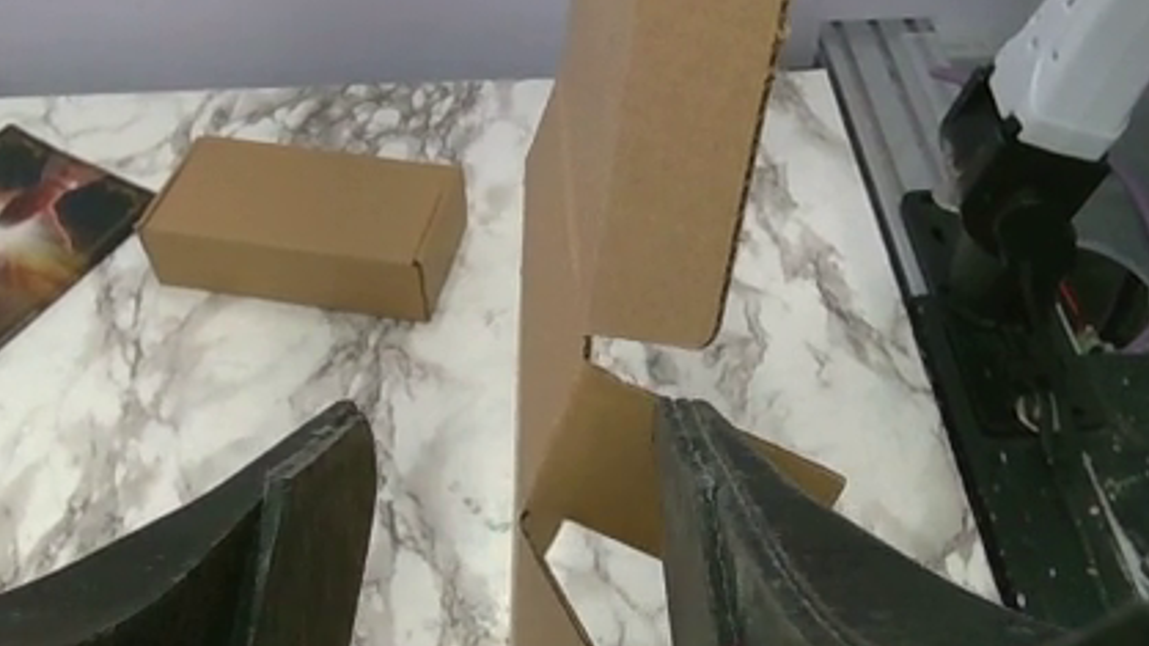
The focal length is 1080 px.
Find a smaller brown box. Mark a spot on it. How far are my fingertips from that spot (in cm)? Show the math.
Where the fingertips would meet: at (513, 423), depth ≈ 14.9 cm
Smaller brown box: at (339, 232), depth ≈ 64.8 cm
Ahead = object depth − fingertip depth = 64.8 − 14.9 = 49.9 cm
Right of the fingertips ≈ -12.8 cm
Down from the fingertips ≈ -5.3 cm
Total distance = √(ahead² + right² + down²) = √(49.9² + (-12.8)² + (-5.3)²) = 51.8 cm
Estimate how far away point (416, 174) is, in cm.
68.3
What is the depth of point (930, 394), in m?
0.621
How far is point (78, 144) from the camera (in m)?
0.794
